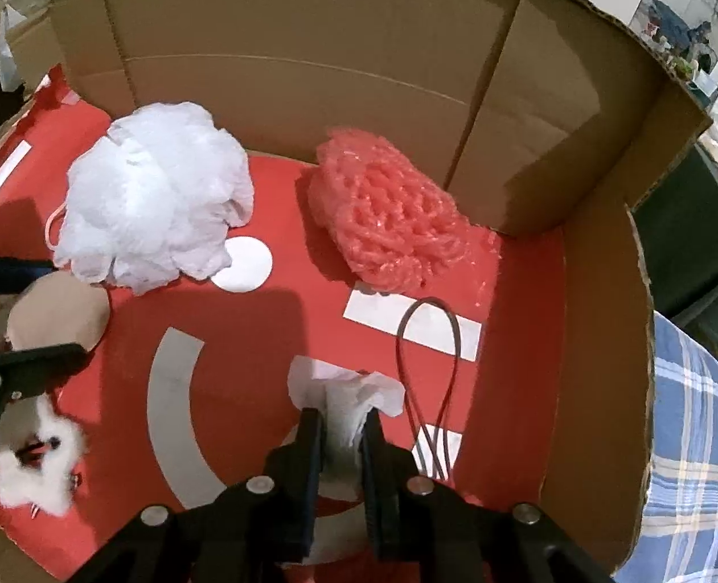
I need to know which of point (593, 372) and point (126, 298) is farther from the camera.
Point (126, 298)

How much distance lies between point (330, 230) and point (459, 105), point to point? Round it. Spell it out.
Eight centimetres

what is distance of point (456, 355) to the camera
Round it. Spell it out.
Fifteen centimetres

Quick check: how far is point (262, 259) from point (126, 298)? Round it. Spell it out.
Seven centimetres

